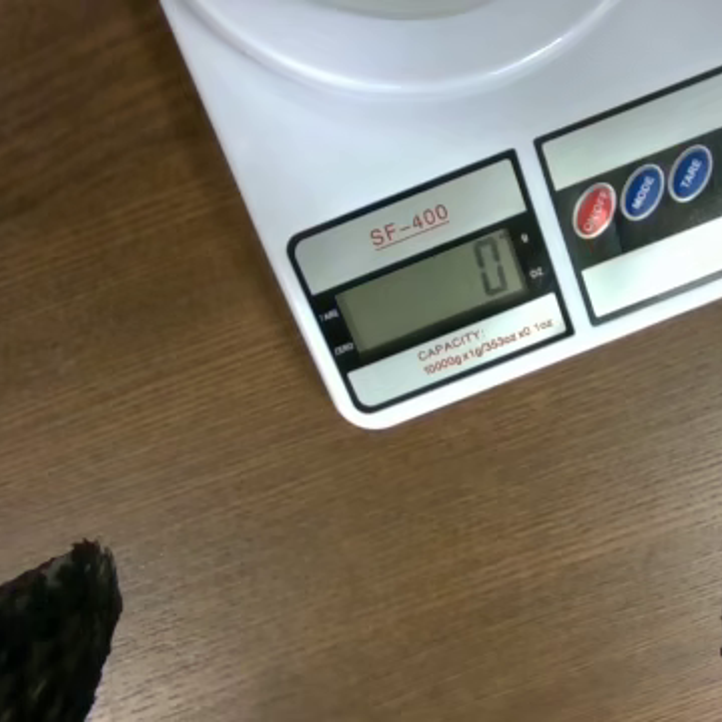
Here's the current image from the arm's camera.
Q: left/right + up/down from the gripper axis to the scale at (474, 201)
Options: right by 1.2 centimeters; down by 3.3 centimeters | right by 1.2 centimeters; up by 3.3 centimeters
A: right by 1.2 centimeters; up by 3.3 centimeters
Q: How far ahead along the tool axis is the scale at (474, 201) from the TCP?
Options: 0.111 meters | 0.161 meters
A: 0.111 meters
